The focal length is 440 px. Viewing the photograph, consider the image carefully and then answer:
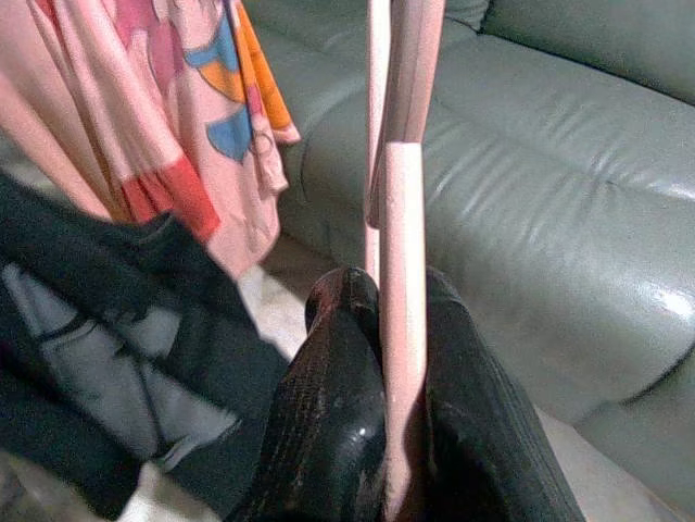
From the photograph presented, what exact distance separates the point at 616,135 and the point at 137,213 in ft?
2.318

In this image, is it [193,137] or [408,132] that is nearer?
[408,132]

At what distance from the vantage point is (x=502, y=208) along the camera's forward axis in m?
0.522

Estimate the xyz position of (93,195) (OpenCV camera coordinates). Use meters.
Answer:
(-0.372, -0.088, 0.652)

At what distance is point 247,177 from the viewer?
62.2cm

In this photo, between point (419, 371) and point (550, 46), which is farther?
point (550, 46)

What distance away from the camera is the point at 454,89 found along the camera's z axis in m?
0.725

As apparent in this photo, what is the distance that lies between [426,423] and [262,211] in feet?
2.053

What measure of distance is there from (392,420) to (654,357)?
49.9 centimetres

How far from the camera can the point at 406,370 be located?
6.3 centimetres

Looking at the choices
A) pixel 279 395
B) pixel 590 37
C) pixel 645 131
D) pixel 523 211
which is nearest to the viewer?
pixel 279 395

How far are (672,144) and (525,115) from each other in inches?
8.01

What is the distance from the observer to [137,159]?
0.584 meters

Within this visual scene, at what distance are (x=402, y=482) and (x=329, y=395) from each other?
0.017 metres

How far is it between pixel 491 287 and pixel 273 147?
33.6 cm

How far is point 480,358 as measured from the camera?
0.207 ft

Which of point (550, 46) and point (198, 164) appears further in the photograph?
point (550, 46)

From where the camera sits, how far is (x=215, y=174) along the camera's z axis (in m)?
0.615

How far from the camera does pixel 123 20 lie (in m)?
0.483

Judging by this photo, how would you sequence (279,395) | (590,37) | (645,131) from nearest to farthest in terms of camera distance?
(279,395)
(645,131)
(590,37)

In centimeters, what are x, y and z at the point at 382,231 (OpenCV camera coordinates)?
(0.6, -0.4, 6.8)

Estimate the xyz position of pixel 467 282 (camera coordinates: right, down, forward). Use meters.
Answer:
(0.150, 0.034, 0.544)

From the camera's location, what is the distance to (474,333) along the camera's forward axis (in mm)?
69
